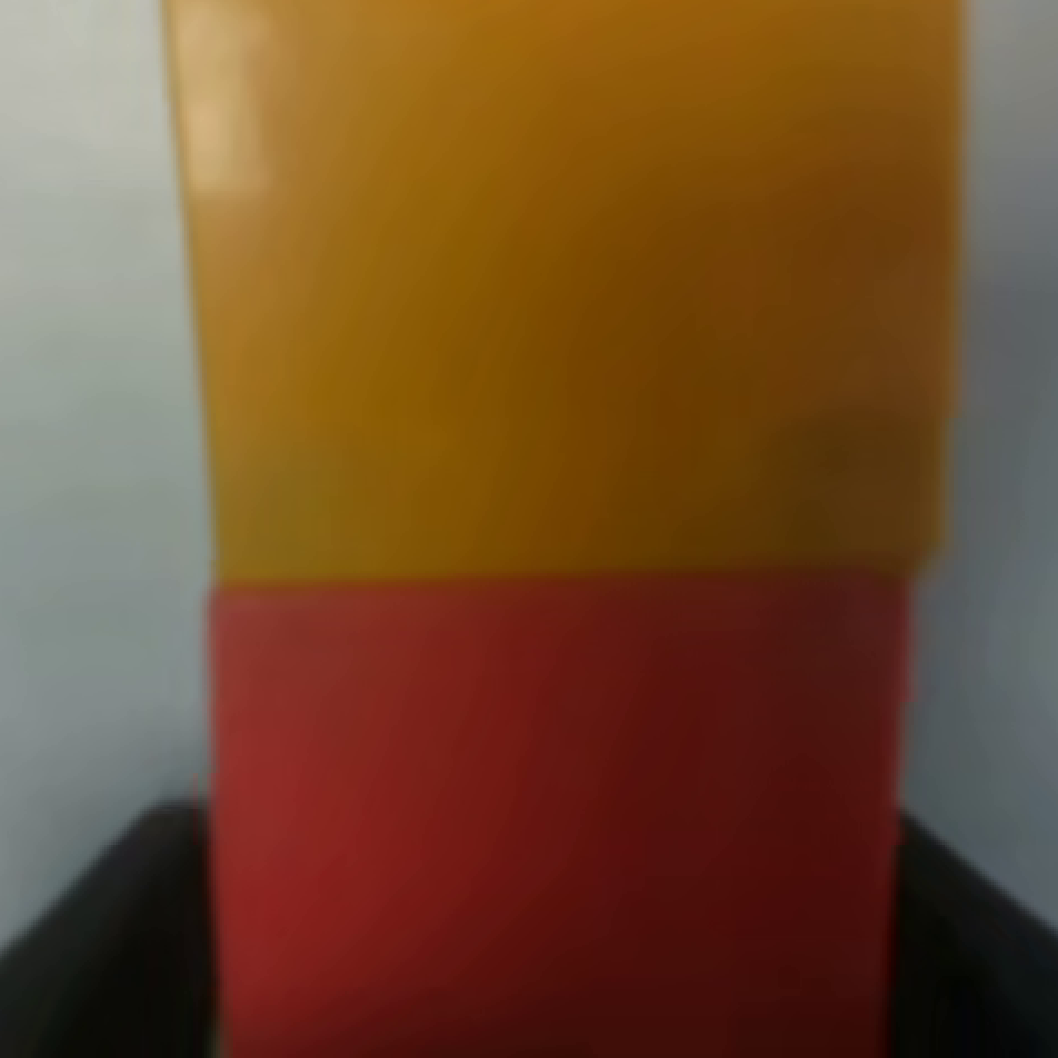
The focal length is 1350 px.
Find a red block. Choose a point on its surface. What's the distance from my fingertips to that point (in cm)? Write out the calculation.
Where the fingertips would meet: pixel (479, 863), depth ≈ 12.0 cm
Red block: pixel (572, 814), depth ≈ 9.0 cm
Ahead = object depth - fingertip depth = 9.0 - 12.0 = -3.0 cm
Right of the fingertips ≈ 0.6 cm
Down from the fingertips ≈ -1.1 cm
Total distance = √(ahead² + right² + down²) = √((-3.0)² + 0.6² + (-1.1)²) = 3.3 cm
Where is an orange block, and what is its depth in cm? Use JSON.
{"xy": [576, 274], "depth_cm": 8.7}
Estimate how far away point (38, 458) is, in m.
0.110
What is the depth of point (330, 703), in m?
0.090
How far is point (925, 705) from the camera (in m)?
0.120
